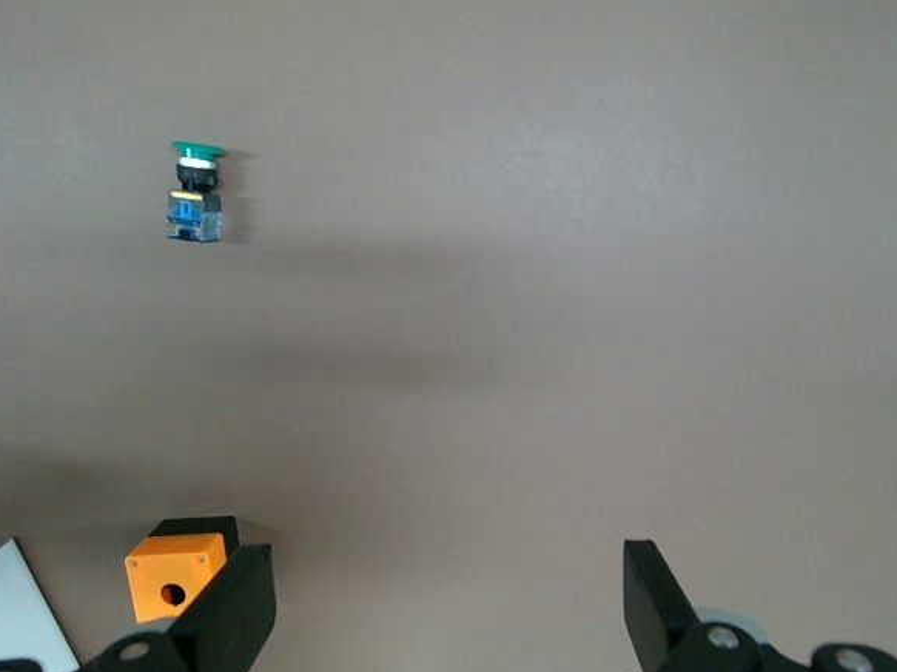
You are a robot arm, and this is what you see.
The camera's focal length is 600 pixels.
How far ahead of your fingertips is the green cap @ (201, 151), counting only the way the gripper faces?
33.3 cm
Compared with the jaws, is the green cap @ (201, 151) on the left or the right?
left
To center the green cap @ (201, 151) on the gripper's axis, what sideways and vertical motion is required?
left by 21.5 cm; up by 16.9 cm
